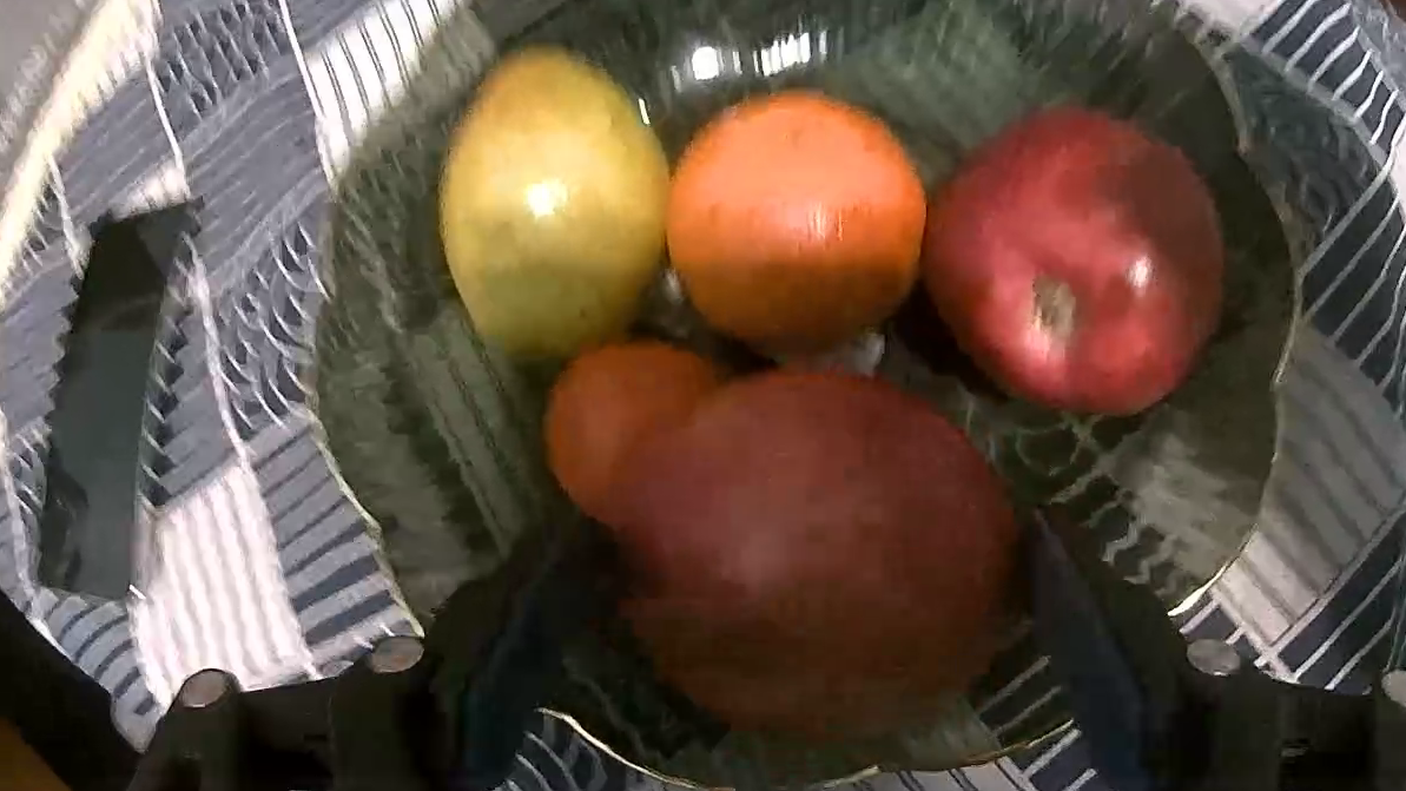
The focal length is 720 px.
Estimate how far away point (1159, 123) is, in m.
0.182
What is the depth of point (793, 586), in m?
0.097
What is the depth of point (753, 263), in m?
0.157
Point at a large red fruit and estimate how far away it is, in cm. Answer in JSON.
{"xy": [818, 560], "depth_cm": 9.8}
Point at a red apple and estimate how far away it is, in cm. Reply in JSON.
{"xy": [1077, 259], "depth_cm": 13.7}
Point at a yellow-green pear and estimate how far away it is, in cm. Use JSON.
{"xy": [548, 200], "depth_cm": 15.5}
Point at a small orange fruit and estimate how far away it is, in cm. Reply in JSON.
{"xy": [618, 419], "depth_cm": 14.8}
